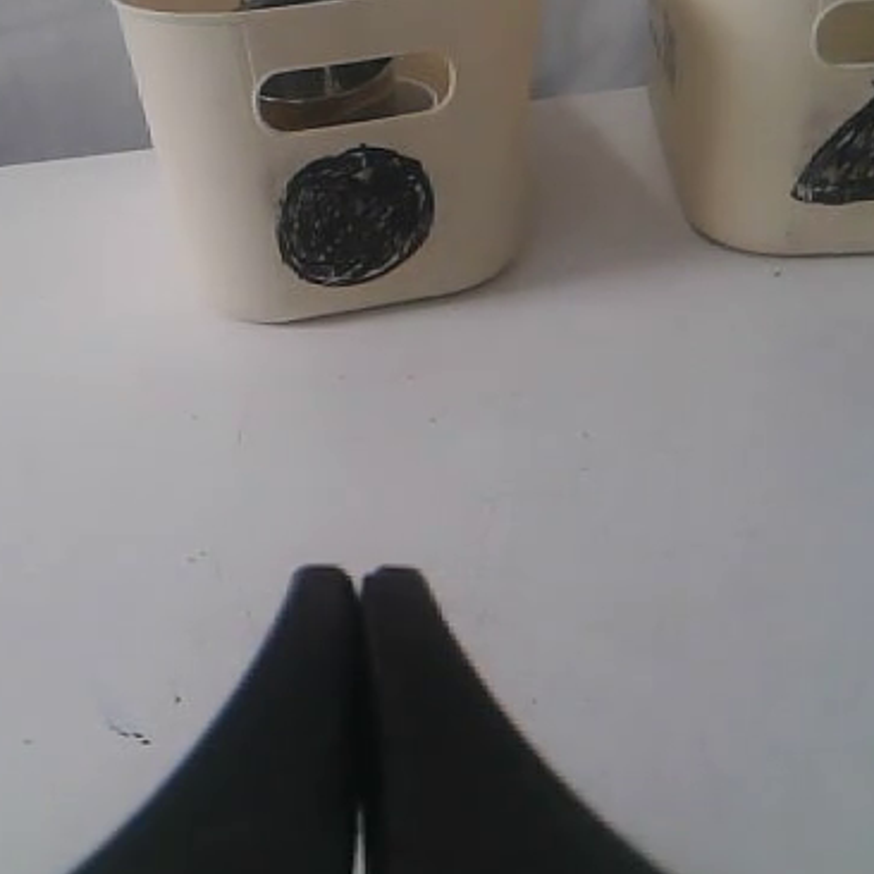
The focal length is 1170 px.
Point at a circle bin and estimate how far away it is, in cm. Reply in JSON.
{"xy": [371, 194], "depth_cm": 48.6}
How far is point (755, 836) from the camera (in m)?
0.29
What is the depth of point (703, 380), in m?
0.46
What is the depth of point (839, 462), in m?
0.41
